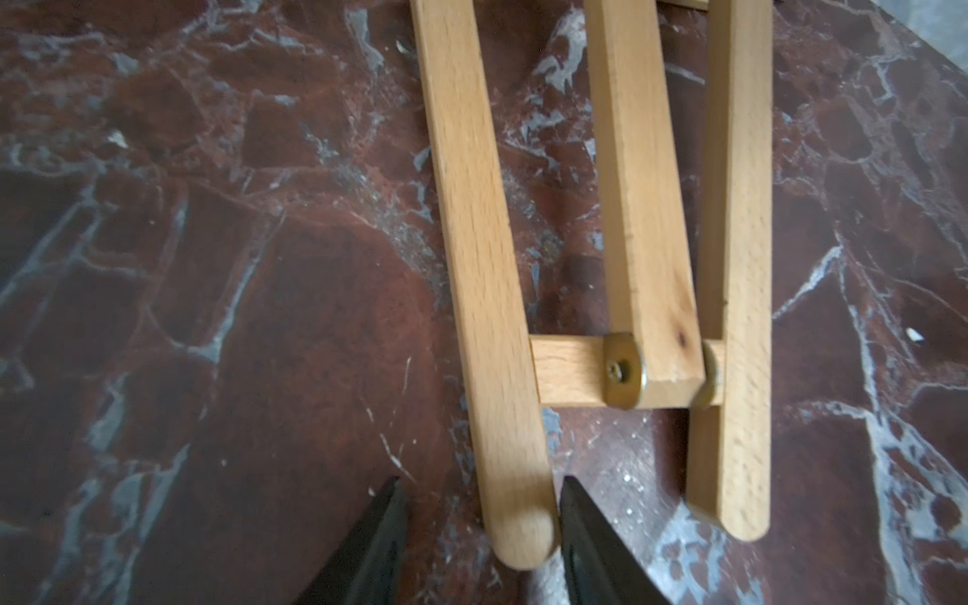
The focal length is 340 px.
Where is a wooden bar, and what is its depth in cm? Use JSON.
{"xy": [516, 484], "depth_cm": 9.0}
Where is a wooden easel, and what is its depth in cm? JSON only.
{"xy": [653, 364], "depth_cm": 8.9}
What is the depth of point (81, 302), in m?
0.098
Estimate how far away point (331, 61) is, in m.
0.133
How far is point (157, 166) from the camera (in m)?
0.111
